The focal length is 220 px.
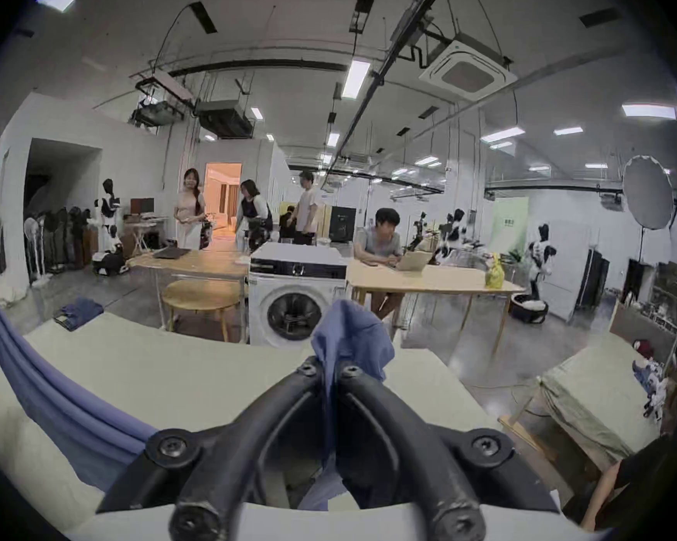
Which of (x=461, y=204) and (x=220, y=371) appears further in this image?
(x=461, y=204)

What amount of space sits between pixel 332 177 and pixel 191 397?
8.308 metres

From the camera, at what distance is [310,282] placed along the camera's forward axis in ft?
4.165

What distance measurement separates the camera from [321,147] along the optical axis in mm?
7838

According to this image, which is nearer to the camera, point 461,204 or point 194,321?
point 194,321

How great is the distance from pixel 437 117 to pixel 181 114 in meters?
7.903

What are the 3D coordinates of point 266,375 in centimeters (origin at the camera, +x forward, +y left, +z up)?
(69.4, 25.0, -37.2)

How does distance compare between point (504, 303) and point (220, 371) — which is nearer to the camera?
point (220, 371)

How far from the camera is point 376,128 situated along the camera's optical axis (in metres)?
7.760

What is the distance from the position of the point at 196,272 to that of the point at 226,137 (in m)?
5.691

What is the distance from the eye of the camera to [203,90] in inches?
150.43

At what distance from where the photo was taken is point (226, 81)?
14.364ft

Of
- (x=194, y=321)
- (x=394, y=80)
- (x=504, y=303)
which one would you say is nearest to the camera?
(x=194, y=321)

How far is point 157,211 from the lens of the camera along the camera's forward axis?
173.61 inches

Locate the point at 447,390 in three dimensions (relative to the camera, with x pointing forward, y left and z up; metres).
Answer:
(0.688, -0.411, -0.453)

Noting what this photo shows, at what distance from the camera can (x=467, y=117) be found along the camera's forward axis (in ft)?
15.799

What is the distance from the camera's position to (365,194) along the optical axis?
7.767 meters

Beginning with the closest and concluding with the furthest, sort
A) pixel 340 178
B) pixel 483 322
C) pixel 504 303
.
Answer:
pixel 483 322, pixel 504 303, pixel 340 178

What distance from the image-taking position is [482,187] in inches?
212.40

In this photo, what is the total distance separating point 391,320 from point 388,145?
27.186ft

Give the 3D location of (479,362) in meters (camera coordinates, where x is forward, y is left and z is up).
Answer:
(1.769, -1.394, -0.912)

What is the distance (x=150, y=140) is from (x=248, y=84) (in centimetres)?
338.8

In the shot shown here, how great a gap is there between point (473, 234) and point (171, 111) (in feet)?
28.668
